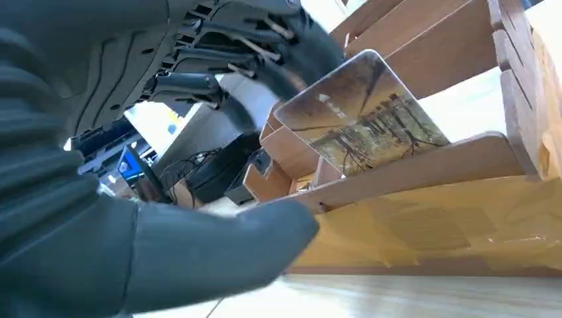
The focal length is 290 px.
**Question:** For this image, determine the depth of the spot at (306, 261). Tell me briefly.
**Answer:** From the lens, the spot at (306, 261) is about 22.5cm away.

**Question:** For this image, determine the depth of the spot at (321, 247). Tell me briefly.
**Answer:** From the lens, the spot at (321, 247) is about 19.8cm away.

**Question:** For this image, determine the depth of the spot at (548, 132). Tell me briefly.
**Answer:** From the lens, the spot at (548, 132) is about 11.0cm away.

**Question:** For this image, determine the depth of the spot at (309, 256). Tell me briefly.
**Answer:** From the lens, the spot at (309, 256) is about 21.5cm away.

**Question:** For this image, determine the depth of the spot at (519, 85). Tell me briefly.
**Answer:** From the lens, the spot at (519, 85) is about 10.6cm away.

